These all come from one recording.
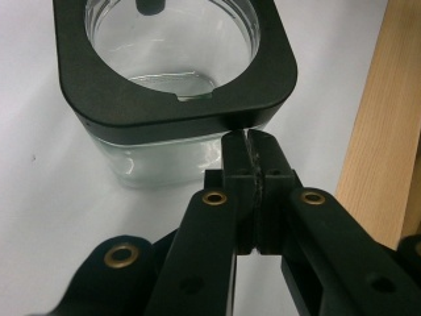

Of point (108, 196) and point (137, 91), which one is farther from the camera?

point (108, 196)

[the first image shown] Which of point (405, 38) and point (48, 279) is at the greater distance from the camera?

point (405, 38)

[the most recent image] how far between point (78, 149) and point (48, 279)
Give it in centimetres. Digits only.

7

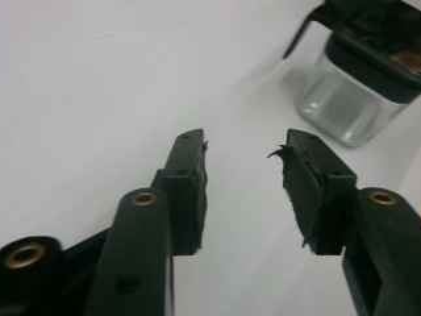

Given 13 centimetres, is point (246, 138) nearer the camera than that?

No

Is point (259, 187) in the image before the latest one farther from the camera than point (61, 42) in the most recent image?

No

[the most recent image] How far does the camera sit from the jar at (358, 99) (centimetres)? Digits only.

21

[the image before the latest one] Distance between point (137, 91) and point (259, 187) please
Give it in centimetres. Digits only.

5

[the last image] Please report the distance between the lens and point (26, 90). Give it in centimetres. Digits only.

25

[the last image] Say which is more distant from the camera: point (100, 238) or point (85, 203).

point (85, 203)

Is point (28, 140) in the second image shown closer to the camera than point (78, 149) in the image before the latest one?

No

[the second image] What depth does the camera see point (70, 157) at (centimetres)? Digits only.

22

